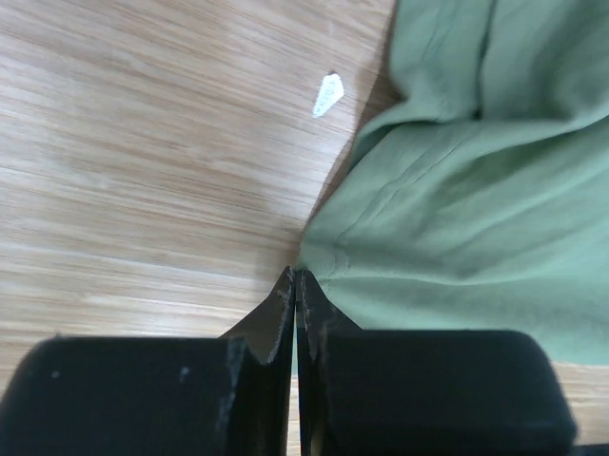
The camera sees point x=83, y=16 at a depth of 107mm.
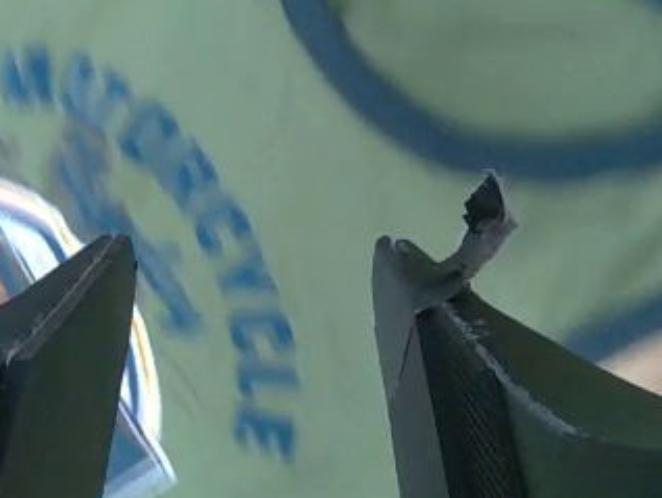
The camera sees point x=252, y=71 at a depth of 323mm.
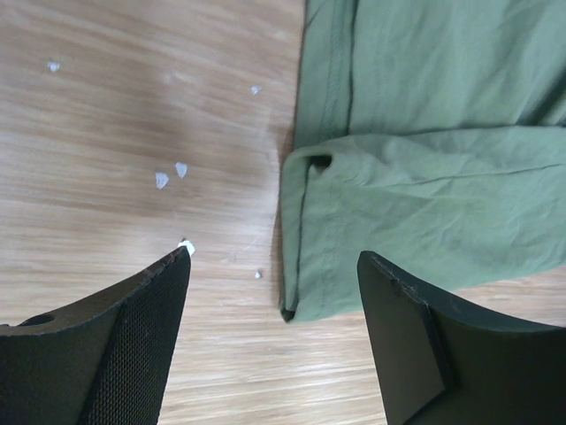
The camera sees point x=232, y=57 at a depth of 156mm.
